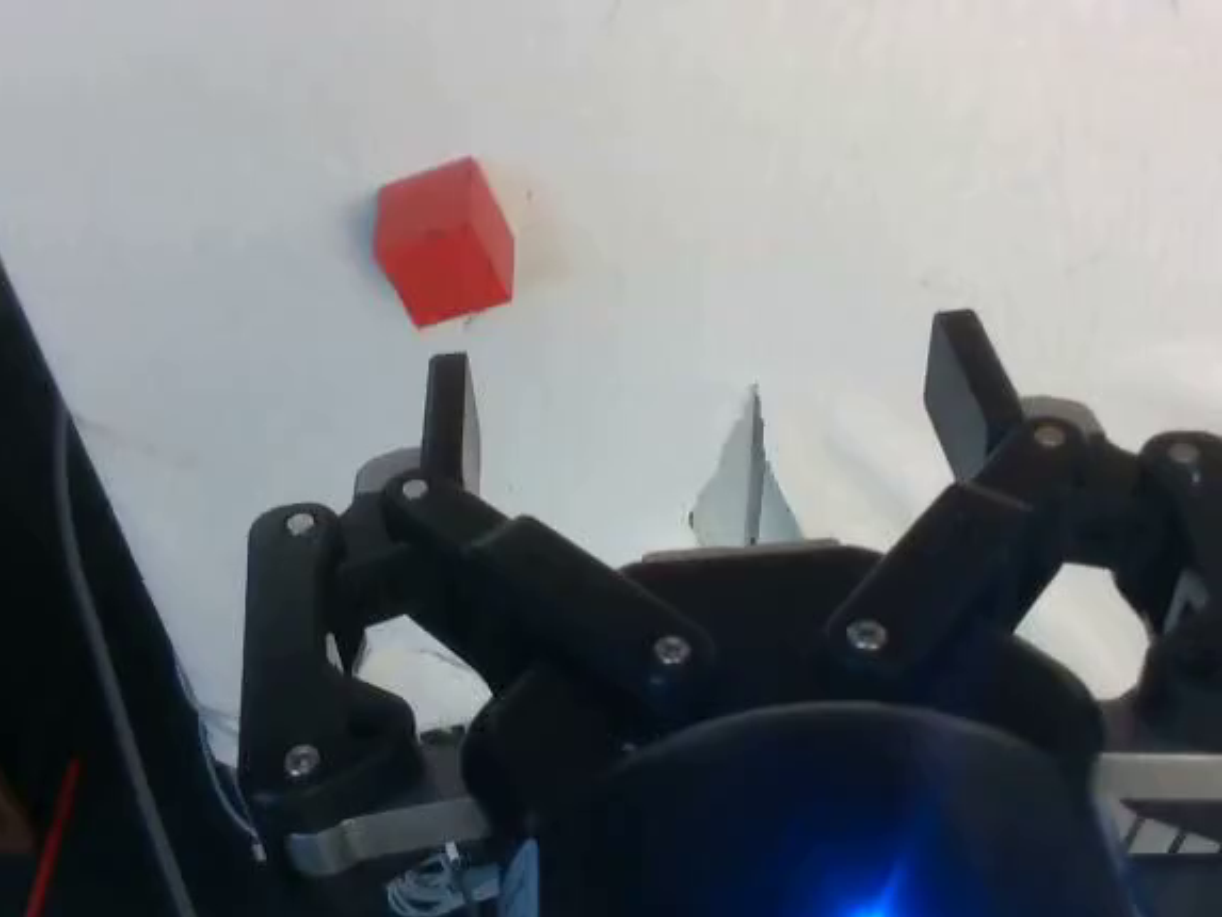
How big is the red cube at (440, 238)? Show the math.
Physical span: about 6.9 cm
Endpoints: (417, 172), (468, 315)
Span in pixels = sqrt((468 - 417)^2 + (315 - 172)^2) = 152 px
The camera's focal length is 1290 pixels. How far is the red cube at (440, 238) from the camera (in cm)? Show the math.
Depth = focal length * physical span / span in pixels = 1290 * 6.9 / 152 = 58.6 cm
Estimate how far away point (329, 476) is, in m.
0.752
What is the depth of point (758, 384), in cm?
69.4
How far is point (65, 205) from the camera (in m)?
0.624
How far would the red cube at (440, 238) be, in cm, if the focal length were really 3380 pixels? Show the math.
Depth = focal length * physical span / span in pixels = 3380 * 6.9 / 152 = 153.4 cm
